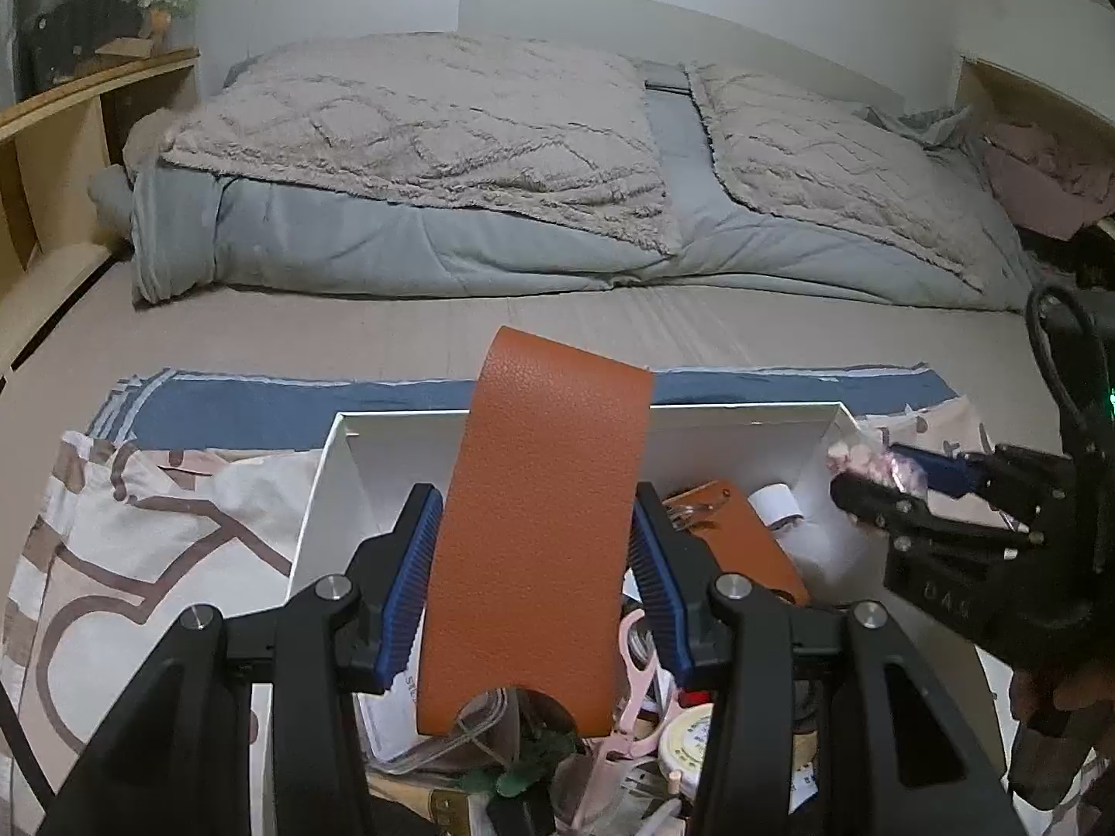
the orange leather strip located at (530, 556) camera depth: 9.9 cm
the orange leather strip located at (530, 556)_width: 4.2 cm
